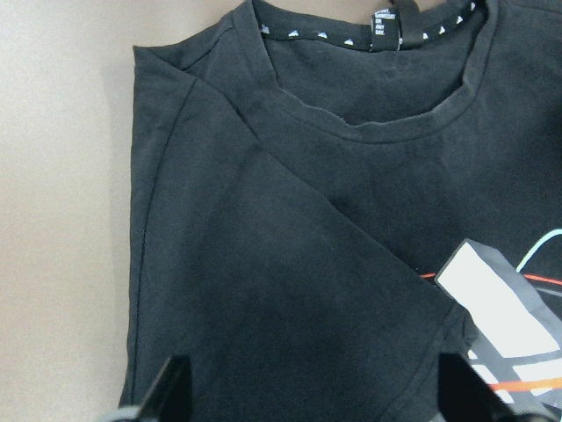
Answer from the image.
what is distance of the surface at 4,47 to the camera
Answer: about 0.300m
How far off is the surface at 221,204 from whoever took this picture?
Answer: about 0.255m
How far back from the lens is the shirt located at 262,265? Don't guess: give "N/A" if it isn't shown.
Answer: about 0.244m
